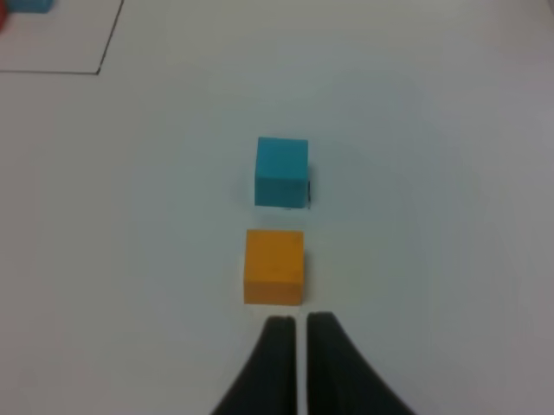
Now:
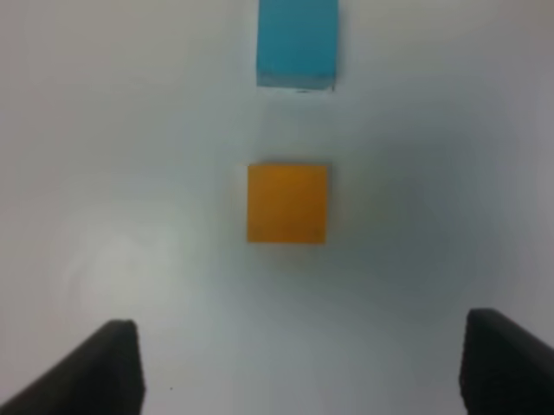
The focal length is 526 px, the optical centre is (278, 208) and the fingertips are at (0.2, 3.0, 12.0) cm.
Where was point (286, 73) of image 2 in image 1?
[274, 180]
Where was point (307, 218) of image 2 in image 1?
[289, 259]
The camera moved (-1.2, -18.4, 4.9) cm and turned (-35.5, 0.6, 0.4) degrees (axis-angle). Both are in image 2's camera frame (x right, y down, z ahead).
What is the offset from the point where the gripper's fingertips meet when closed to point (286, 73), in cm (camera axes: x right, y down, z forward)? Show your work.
Same point in image 1: (274, 180)
Lens distortion: small
With the camera's turn undone = (274, 180) rotated by (35.5, -0.6, -0.4) degrees = (265, -211)
Shift in y = -211 - 73 = -284 px
Pixels from centre = -211 - 208 = -419 px
Depth = (focal length * move down - pixels from centre * move ahead) / shift = (526 * (-18.4) - (-419) * 4.9) / (-284) = (-9678.4 - (-2053.1)) / (-284) = -7625.3 / (-284) = 26.8 cm
Right of the camera = (x - centre x) * depth / focal length = (286 - 278) * 26.8 / 526 = 0.4 cm
Down from the camera = (y - centre y) * depth / focal length = (73 - 208) * 26.8 / 526 = -6.9 cm
From the fingertips = (right, down, depth) - fingertips = (0.4, -6.9, 26.8) - (0.2, 3.0, 12.0) = (0.2, -9.9, 14.8) cm
Between the fingers? no
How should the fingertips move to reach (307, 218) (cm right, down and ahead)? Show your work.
Same point in image 1: (289, 259)
Lens distortion: small
With the camera's turn undone = (289, 259) rotated by (35.5, -0.6, -0.4) degrees = (284, -95)
Shift in y = -95 - 218 = -313 px
Pixels from centre = -95 - 208 = -303 px
Depth = (focal length * move down - pixels from centre * move ahead) / shift = (526 * (-18.4) - (-303) * 4.9) / (-313) = (-9678.4 - (-1484.7)) / (-313) = -8193.7 / (-313) = 26.2 cm
Right of the camera = (x - centre x) * depth / focal length = (307 - 278) * 26.2 / 526 = 1.4 cm
Down from the camera = (y - centre y) * depth / focal length = (218 - 208) * 26.2 / 526 = 0.5 cm
From the fingertips = (right, down, depth) - fingertips = (1.4, 0.5, 26.2) - (0.2, 3.0, 12.0) = (1.2, -2.5, 14.2) cm
Between the fingers? no
